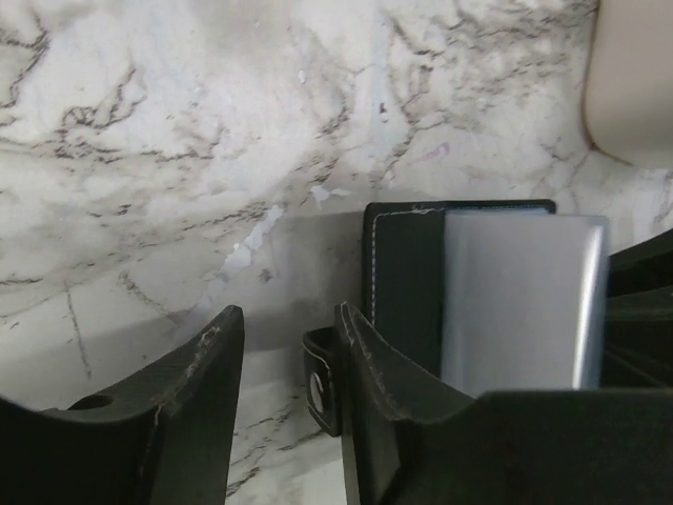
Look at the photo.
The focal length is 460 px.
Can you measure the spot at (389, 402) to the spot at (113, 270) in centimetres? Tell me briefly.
Between the spot at (389, 402) and the spot at (113, 270), the distance is 10.4cm.
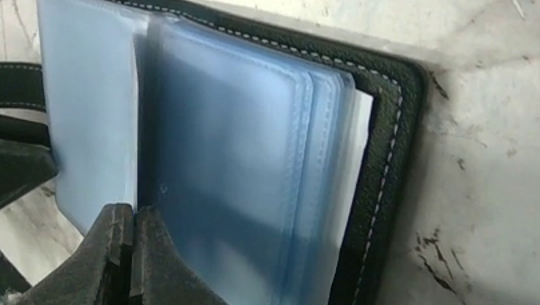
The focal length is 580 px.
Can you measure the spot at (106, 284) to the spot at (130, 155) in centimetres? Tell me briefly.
Between the spot at (106, 284) and the spot at (130, 155), the distance is 9.7cm.
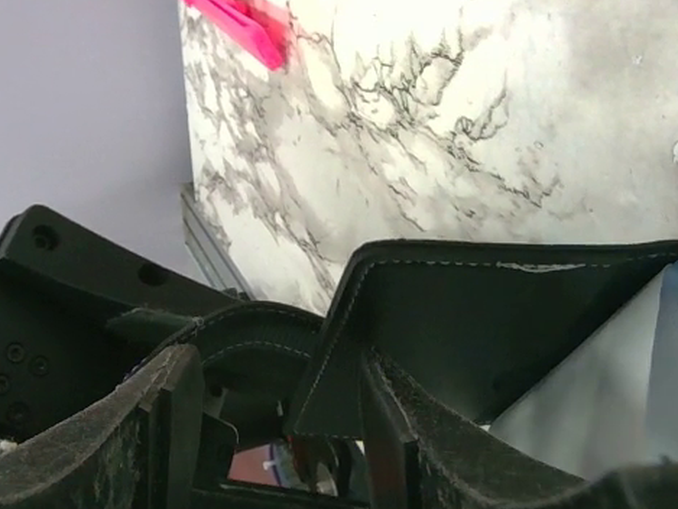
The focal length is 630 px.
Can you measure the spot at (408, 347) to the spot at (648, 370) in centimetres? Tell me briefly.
Between the spot at (408, 347) and the spot at (648, 370), the distance is 6.0cm.
